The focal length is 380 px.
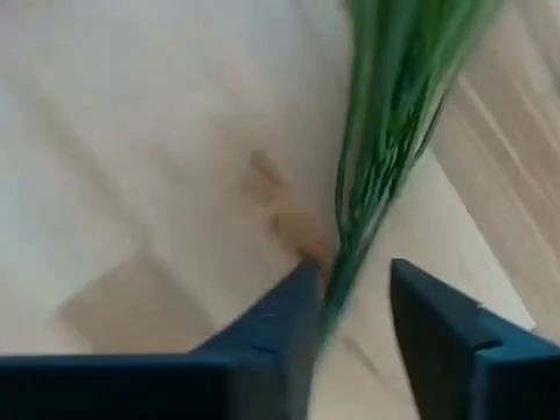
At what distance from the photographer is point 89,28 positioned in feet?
0.363

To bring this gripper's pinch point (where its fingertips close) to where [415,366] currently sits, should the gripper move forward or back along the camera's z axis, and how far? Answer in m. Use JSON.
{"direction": "back", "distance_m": 0.026}

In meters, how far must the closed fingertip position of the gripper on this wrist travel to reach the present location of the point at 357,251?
0.010

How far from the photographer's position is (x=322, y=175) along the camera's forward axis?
11.4 cm

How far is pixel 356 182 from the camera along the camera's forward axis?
10.8 cm

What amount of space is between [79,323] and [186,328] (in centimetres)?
3.3

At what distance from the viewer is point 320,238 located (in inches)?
4.62

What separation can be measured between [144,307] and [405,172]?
9.1 centimetres

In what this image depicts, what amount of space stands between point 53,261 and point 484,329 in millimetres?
121

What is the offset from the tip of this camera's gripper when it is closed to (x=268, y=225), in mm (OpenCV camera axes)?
(-27, -14, 11)

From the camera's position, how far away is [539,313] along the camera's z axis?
11.8cm

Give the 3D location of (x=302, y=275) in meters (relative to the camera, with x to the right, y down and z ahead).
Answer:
(0.006, 0.016, 0.092)

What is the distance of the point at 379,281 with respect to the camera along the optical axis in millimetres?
119

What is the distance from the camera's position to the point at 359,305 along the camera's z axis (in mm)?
121

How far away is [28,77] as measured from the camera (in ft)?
0.374

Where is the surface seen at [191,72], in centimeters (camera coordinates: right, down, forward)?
(-2.4, -3.9, 11.1)

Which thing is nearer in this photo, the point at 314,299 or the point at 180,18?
the point at 314,299

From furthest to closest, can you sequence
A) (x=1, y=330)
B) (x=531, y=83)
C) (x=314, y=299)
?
(x=1, y=330)
(x=531, y=83)
(x=314, y=299)

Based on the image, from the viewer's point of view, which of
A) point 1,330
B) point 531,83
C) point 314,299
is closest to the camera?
point 314,299

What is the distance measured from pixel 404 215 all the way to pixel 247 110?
5.7 centimetres

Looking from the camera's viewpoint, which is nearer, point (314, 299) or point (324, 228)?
point (314, 299)

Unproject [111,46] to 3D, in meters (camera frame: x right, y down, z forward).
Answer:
(-0.046, -0.045, 0.111)

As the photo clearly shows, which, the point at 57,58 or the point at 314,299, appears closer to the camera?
the point at 314,299

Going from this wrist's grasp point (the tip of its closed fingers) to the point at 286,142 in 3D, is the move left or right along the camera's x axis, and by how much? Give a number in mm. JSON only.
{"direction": "left", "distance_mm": 21}

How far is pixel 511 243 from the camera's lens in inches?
4.49

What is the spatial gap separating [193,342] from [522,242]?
111 mm

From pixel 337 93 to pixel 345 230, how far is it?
4.0 centimetres
